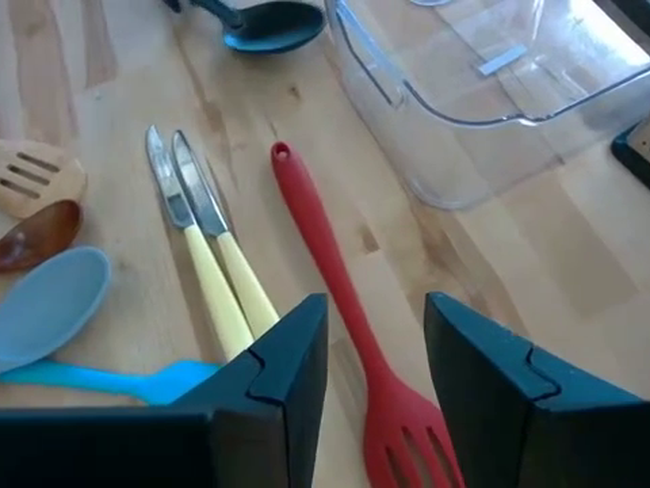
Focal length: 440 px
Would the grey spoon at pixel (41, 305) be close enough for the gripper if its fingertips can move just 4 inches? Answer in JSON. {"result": false}
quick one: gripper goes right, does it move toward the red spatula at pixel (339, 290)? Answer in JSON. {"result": false}
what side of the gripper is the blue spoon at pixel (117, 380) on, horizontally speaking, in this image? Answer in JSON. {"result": "left"}
